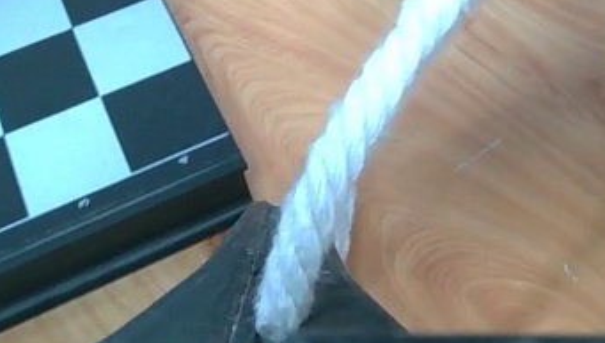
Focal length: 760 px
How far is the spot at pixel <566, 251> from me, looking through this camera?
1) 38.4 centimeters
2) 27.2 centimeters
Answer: 2) 27.2 centimeters
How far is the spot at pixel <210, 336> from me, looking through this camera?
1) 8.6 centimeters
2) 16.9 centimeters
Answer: 1) 8.6 centimeters
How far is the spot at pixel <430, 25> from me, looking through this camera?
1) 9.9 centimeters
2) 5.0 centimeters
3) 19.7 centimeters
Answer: 1) 9.9 centimeters
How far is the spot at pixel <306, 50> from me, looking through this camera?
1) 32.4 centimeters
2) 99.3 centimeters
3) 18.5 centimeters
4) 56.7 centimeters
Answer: 1) 32.4 centimeters
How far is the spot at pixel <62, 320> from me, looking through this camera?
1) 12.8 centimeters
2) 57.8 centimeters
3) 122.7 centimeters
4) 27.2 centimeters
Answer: 4) 27.2 centimeters
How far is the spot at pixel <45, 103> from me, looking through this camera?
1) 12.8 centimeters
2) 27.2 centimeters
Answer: 2) 27.2 centimeters
